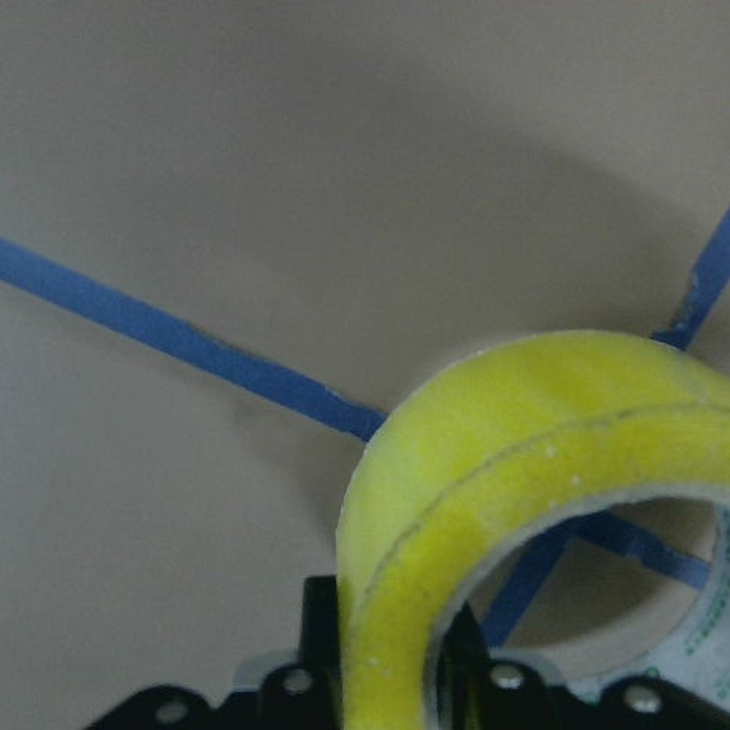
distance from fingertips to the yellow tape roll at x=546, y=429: 65 mm
